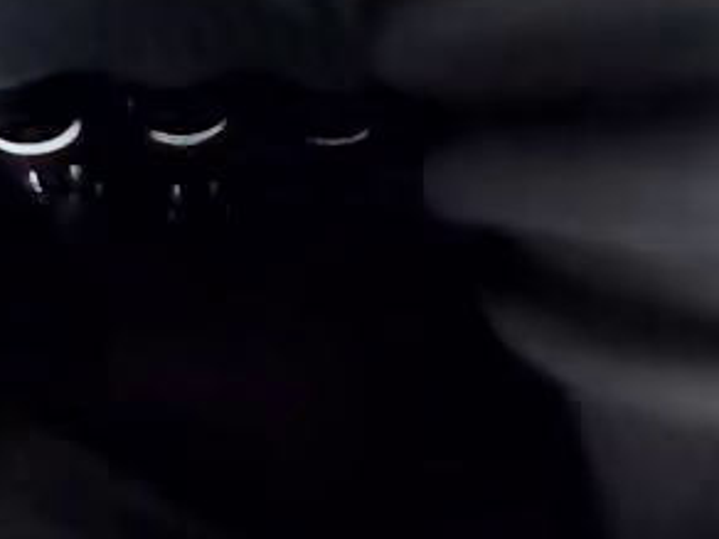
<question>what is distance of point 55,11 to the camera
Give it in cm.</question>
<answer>7.0</answer>
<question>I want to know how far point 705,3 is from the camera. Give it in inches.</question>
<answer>1.8</answer>
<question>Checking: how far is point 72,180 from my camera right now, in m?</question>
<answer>0.109</answer>
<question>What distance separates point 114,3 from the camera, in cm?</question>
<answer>6.7</answer>
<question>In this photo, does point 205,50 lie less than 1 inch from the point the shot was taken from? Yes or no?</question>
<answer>no</answer>
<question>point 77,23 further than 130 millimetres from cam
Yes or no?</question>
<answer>no</answer>
